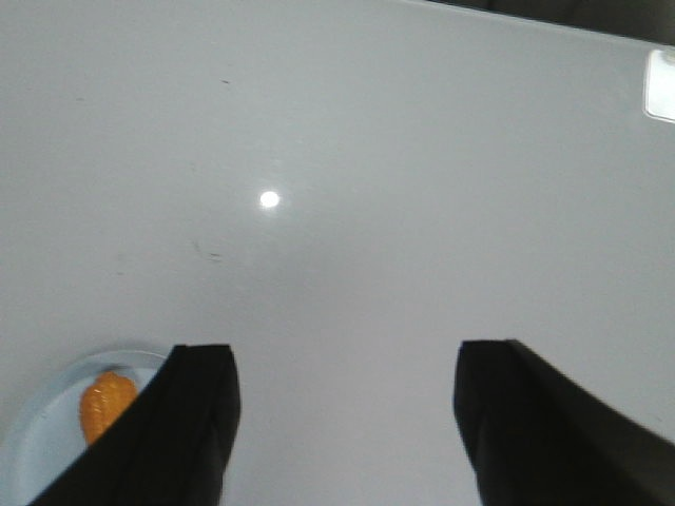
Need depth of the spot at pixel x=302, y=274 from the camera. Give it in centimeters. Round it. About 52 centimeters.
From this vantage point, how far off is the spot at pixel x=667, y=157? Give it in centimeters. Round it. About 58 centimeters.
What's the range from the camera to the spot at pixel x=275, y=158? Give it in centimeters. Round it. About 57 centimeters.
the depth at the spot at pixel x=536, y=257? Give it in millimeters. About 530 millimeters.
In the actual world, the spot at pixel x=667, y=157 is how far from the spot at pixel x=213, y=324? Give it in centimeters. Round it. About 52 centimeters.
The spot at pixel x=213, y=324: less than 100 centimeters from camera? Yes.
